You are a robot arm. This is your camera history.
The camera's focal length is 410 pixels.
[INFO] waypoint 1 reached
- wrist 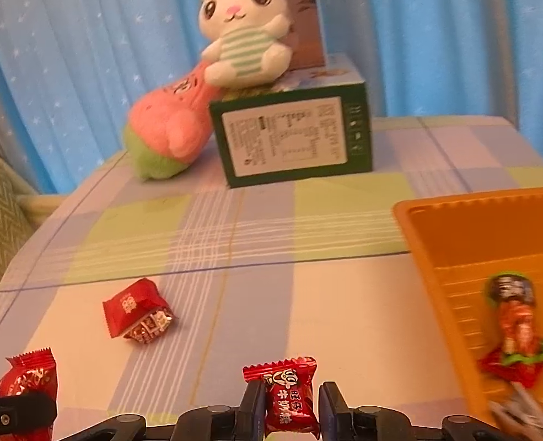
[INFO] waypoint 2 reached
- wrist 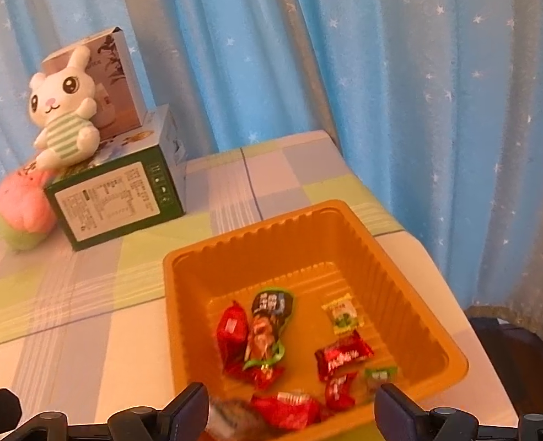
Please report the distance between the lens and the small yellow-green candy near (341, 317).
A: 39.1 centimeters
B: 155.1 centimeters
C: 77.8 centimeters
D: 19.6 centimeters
A: 39.1 centimeters
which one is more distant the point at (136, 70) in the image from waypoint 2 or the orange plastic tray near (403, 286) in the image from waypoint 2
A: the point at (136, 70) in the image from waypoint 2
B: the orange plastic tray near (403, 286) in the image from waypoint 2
A: the point at (136, 70) in the image from waypoint 2
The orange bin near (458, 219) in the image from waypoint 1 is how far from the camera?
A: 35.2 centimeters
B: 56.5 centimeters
A: 35.2 centimeters
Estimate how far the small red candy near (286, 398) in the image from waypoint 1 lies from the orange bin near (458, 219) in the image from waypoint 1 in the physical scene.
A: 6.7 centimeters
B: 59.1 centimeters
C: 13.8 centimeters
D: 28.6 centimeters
D: 28.6 centimeters
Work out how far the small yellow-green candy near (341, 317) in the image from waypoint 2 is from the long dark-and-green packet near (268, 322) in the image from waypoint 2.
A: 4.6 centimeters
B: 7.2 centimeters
B: 7.2 centimeters
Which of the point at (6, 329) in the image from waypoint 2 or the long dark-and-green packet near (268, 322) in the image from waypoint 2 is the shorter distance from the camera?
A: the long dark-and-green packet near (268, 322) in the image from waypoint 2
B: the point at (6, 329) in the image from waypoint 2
A: the long dark-and-green packet near (268, 322) in the image from waypoint 2
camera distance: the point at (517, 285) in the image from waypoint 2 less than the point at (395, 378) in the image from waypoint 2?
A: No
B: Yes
A: No
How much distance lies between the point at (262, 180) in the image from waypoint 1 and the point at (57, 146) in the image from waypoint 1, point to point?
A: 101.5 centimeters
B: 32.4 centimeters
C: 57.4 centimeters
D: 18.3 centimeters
A: 101.5 centimeters
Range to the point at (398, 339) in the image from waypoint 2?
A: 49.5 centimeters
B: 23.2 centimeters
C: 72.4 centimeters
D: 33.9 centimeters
D: 33.9 centimeters
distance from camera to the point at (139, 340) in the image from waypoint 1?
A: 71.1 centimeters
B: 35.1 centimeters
B: 35.1 centimeters
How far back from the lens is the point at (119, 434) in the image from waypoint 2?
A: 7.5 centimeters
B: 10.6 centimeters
A: 7.5 centimeters
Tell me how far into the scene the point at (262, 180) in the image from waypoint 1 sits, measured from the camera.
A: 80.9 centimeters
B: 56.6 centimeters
B: 56.6 centimeters
